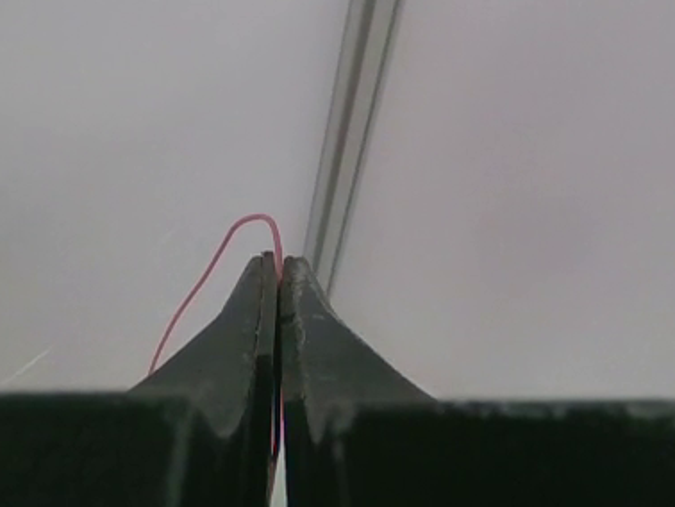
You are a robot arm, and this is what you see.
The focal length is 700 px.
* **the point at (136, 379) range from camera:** 0.489 meters.
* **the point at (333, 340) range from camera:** 0.099 meters.
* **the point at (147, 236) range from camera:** 0.403 meters.
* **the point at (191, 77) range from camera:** 0.360 meters.
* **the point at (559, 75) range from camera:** 0.477 meters.
